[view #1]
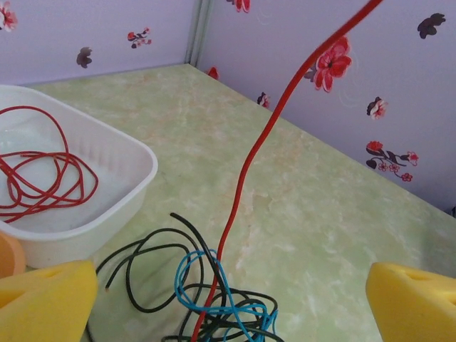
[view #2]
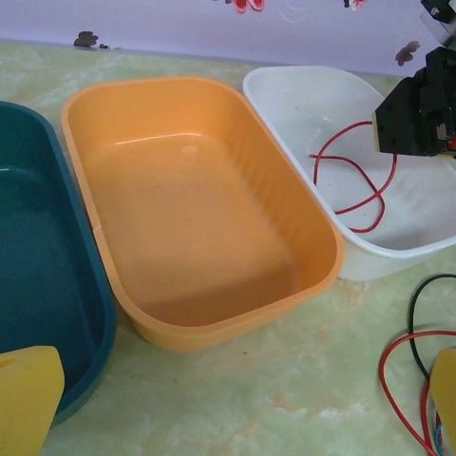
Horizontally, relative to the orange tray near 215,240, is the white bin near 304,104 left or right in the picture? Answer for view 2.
right

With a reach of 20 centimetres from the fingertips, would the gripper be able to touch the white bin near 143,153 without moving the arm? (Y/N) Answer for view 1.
N

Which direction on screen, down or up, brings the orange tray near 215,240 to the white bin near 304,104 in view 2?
up

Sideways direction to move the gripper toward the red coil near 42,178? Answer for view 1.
left

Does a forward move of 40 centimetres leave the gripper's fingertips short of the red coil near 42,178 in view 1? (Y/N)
N

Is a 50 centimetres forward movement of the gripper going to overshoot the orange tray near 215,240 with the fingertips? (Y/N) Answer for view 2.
Y

